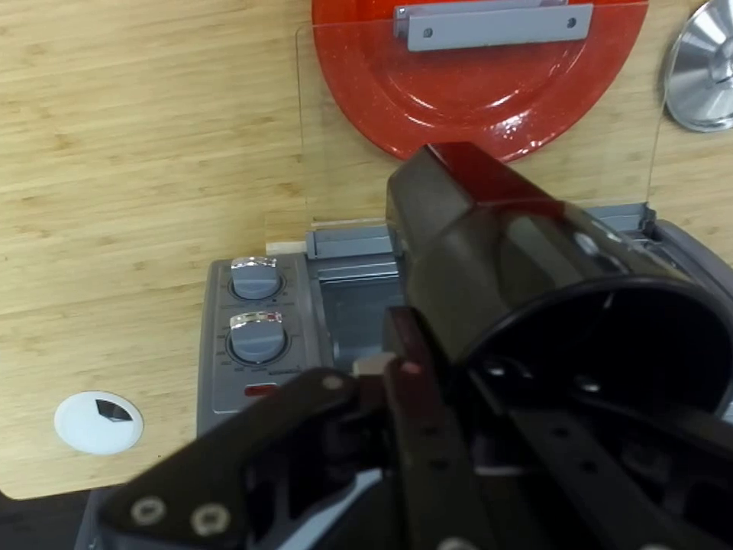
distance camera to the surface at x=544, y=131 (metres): 0.49
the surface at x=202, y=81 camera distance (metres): 0.45
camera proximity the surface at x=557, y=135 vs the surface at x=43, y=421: surface at x=557, y=135
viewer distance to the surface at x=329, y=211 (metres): 0.52
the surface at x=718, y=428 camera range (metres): 0.11
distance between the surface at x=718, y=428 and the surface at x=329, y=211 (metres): 0.43
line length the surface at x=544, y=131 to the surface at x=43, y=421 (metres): 0.59
